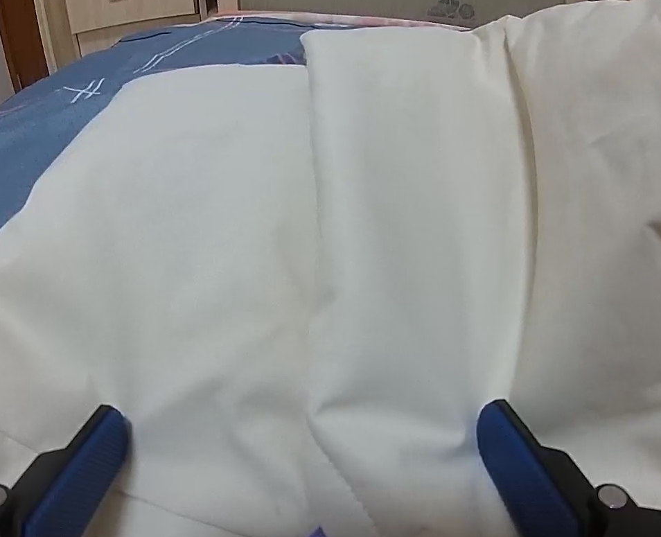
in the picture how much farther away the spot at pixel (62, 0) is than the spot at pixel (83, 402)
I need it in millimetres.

The spot at pixel (62, 0) sits 803 mm further back.

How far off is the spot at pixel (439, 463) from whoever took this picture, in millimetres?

About 91 mm.

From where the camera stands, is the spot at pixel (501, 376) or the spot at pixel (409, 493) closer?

The spot at pixel (409, 493) sits closer.

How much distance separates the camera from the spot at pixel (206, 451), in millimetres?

Roughly 92 mm.

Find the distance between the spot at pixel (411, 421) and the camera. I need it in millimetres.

Depth: 96 mm.

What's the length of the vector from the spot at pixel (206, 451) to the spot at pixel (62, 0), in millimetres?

Approximately 1395 mm.

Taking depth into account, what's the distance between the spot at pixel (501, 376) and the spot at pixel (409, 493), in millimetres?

Estimated: 42 mm.

